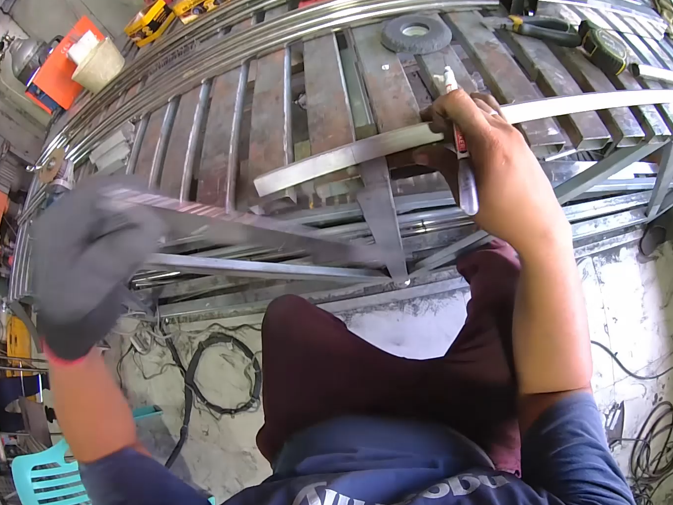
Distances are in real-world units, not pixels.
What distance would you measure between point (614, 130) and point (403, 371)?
0.490 metres

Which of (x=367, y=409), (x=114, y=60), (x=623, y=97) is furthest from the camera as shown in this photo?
(x=114, y=60)

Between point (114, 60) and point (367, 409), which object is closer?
point (367, 409)

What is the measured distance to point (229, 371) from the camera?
117.5 centimetres

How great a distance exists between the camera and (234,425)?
110.3 centimetres

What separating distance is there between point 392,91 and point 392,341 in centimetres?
92.6

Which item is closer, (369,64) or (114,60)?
(369,64)

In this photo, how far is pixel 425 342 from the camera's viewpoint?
1050 mm

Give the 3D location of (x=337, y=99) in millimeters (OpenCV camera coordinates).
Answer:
(-1, -177, 322)

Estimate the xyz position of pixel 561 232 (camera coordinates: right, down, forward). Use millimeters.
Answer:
(197, -18, 213)

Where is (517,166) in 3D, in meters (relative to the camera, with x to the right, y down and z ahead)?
(0.138, -0.066, 0.197)

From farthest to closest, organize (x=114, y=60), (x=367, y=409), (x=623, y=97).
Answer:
(x=114, y=60)
(x=367, y=409)
(x=623, y=97)

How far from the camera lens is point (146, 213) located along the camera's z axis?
0.143 m

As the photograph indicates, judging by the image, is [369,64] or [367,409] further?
[367,409]

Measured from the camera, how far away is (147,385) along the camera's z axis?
1300 millimetres

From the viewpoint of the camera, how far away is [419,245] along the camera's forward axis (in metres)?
0.936

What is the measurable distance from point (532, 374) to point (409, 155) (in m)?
0.284

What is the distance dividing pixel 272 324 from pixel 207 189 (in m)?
0.417

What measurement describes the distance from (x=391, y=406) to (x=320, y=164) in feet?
1.297

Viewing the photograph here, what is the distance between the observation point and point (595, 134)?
0.233 m

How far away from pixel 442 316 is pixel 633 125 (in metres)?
0.928

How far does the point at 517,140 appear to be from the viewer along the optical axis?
195 mm

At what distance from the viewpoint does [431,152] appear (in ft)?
0.835
